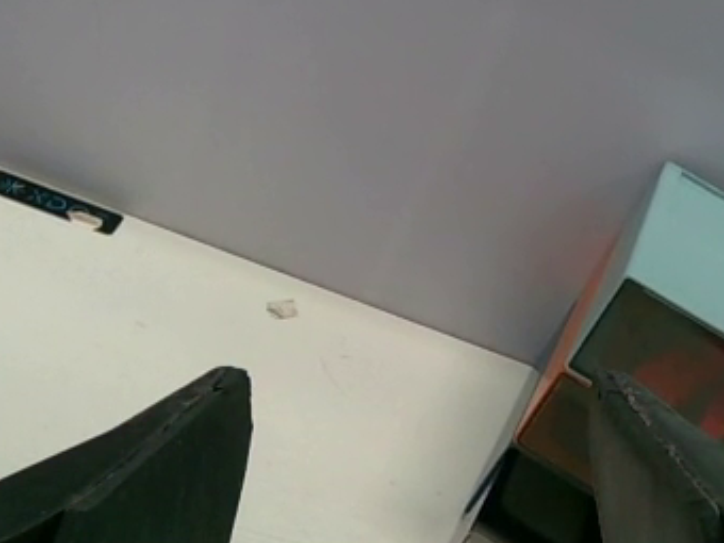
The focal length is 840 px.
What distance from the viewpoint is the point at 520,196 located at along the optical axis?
69.7 cm

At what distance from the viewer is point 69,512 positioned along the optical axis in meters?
0.085

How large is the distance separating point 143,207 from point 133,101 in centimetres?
9.7

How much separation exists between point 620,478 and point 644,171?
59.8 centimetres

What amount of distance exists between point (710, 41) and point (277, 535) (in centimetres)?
47.1

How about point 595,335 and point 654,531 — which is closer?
point 654,531

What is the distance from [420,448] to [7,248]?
0.352m

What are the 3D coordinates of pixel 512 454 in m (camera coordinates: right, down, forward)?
(0.104, 0.127, 0.568)

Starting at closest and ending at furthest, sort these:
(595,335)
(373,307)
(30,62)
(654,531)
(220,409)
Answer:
1. (654,531)
2. (220,409)
3. (595,335)
4. (30,62)
5. (373,307)

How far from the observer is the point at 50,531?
3.16 inches

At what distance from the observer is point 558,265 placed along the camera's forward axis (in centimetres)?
72.8

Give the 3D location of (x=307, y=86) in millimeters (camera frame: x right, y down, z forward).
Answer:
(-41, -145, 669)

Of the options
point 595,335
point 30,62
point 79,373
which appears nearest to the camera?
point 595,335

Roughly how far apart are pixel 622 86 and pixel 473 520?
1.145 feet

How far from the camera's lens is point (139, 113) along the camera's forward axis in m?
0.700

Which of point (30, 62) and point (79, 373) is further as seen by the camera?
point (30, 62)

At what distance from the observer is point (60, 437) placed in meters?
0.545

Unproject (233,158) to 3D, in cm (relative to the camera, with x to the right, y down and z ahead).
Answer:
(-10.5, -9.3, 71.2)

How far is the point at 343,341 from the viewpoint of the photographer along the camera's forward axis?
0.718m

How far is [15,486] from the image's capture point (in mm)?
95

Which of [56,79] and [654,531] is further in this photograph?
[56,79]

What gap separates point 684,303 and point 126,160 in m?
0.471

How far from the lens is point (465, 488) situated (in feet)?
2.066
